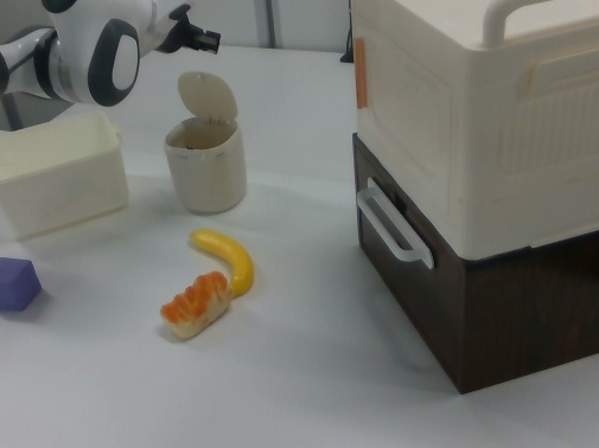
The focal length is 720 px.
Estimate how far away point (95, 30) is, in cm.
91.2
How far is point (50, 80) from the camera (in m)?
0.952
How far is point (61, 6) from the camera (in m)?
0.890
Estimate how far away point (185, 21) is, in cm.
106.9
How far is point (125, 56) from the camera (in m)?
0.939
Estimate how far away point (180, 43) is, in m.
1.077
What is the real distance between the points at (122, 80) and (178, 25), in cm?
15.9
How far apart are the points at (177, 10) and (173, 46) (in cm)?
8.4
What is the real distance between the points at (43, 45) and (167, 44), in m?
0.188
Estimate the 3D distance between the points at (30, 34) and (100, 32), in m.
0.126
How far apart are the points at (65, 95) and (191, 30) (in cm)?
23.1
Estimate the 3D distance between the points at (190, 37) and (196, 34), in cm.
1.5
